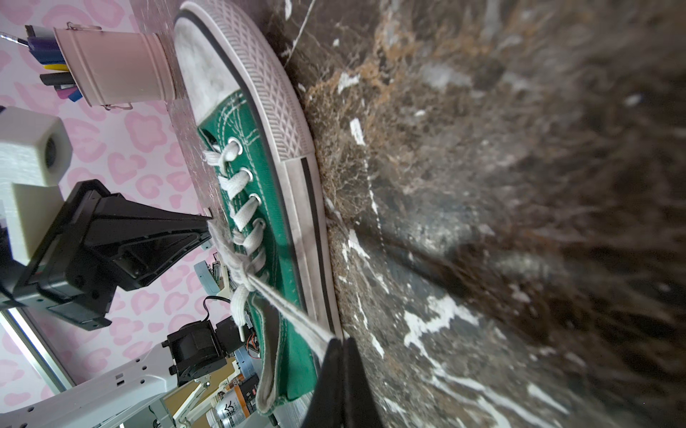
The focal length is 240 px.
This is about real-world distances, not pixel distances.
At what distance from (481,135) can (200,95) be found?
0.468 feet

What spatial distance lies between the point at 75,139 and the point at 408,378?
782 millimetres

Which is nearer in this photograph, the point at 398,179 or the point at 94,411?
the point at 398,179

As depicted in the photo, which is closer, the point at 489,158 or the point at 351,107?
the point at 489,158

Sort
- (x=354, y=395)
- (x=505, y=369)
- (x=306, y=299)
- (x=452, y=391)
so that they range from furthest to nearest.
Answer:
1. (x=306, y=299)
2. (x=452, y=391)
3. (x=505, y=369)
4. (x=354, y=395)

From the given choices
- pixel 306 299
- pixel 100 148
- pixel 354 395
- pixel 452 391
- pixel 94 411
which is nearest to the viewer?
pixel 354 395

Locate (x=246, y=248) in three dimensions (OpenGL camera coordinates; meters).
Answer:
(-0.063, -0.021, -0.158)

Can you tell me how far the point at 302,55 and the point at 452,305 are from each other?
0.127m

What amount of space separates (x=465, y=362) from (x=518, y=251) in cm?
5.6

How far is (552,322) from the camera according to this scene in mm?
70

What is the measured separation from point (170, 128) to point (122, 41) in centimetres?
30.4

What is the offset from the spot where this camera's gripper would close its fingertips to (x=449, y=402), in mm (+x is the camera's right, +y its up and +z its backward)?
(53, -34, -21)

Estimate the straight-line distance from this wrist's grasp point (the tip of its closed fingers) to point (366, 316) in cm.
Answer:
6.0

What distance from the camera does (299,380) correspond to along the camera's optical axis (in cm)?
18.4

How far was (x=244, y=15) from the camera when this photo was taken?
12.4 centimetres

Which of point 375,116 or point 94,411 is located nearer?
point 375,116

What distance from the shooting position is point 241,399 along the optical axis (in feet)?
2.527

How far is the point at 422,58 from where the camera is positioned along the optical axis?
75 millimetres

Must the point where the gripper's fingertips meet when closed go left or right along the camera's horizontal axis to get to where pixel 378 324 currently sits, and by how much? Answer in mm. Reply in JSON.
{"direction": "right", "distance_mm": 23}

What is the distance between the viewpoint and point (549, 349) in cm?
7.3

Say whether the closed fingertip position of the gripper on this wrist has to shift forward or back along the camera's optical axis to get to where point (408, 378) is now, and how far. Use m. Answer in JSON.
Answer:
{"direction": "forward", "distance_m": 0.043}

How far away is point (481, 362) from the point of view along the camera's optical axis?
9.4cm

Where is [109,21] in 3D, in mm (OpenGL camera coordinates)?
(-513, 400, -529)

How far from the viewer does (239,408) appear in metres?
0.765

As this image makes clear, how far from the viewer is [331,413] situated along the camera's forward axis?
6.0cm

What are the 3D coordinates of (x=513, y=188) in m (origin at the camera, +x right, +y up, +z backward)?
(0.048, 0.007, -0.067)

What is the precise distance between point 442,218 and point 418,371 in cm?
8.6
